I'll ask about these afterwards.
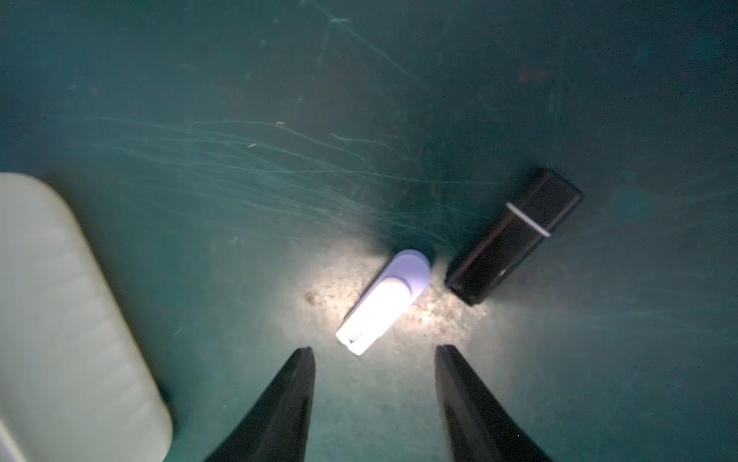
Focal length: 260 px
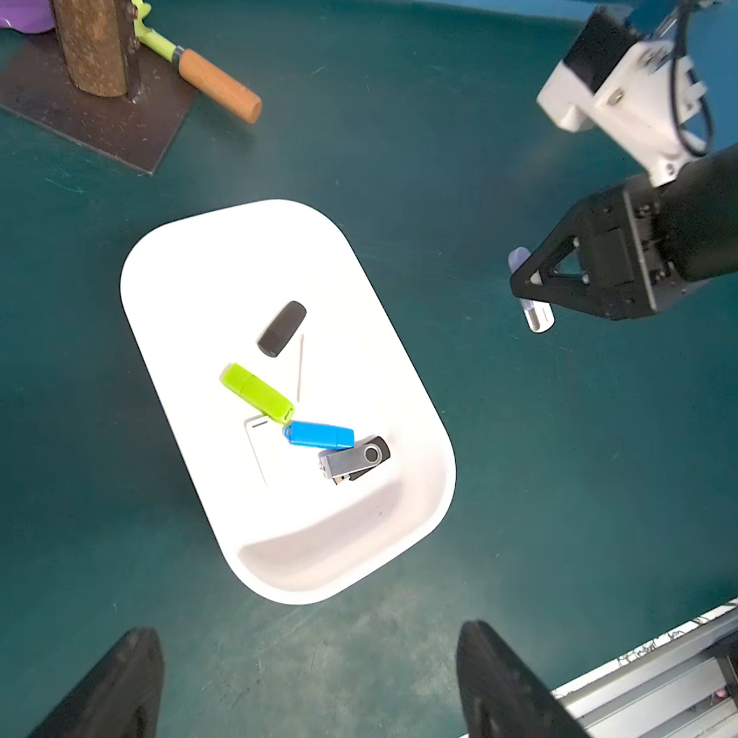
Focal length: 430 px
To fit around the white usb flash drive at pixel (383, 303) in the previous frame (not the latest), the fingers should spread 2.0 cm.
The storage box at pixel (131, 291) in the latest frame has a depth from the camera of 25.7 cm.
